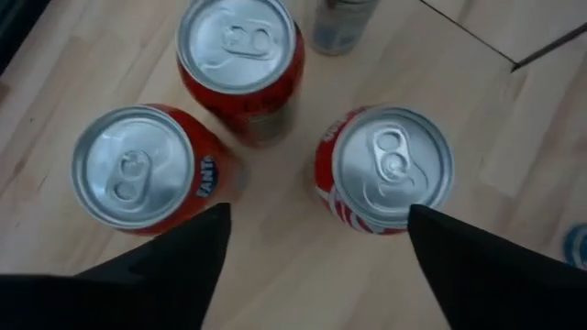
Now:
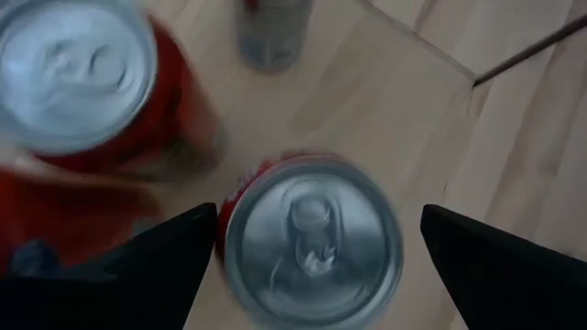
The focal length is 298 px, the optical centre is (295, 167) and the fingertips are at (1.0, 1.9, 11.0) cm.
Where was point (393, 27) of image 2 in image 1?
[441, 21]
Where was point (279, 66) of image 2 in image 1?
[341, 50]
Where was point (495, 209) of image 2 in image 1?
[532, 179]
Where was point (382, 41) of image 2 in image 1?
[432, 32]
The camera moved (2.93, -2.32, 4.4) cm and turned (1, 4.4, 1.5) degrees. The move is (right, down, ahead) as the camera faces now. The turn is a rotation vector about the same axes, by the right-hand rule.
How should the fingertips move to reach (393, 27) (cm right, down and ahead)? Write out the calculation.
Same point in image 1: (441, 21)
Lens distortion: small, but there's too little parallax to triangulate reliably
Depth ≈ 22.8 cm
Right of the camera = (x − centre x) × depth ÷ focal length = (393 − 295) × 22.8 ÷ 298 = 7.5 cm
Down from the camera = (y − centre y) × depth ÷ focal length = (27 − 167) × 22.8 ÷ 298 = -10.7 cm
Offset = (right, down, depth) − fingertips = (7.5, -10.7, 22.8) − (1.0, 1.9, 11.0) = (6.5, -12.6, 11.8) cm
If I closed now, would that point be between the fingertips? no
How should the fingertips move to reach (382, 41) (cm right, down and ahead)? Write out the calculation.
Same point in image 1: (432, 32)
Lens distortion: small, but there's too little parallax to triangulate reliably
Depth ≈ 22.6 cm
Right of the camera = (x − centre x) × depth ÷ focal length = (382 − 295) × 22.6 ÷ 298 = 6.6 cm
Down from the camera = (y − centre y) × depth ÷ focal length = (41 − 167) × 22.6 ÷ 298 = -9.6 cm
Offset = (right, down, depth) − fingertips = (6.6, -9.6, 22.6) − (1.0, 1.9, 11.0) = (5.6, -11.5, 11.6) cm
If I closed now, would that point be between the fingertips? no
